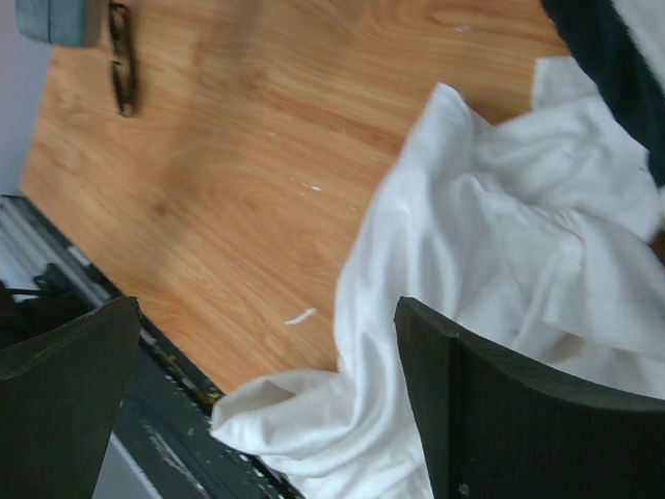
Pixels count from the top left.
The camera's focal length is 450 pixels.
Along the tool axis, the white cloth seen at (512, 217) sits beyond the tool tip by 8.8cm.
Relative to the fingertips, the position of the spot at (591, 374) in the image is lower.
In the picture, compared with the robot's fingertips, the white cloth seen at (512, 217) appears higher.
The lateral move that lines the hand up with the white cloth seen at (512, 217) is 13.0cm right.
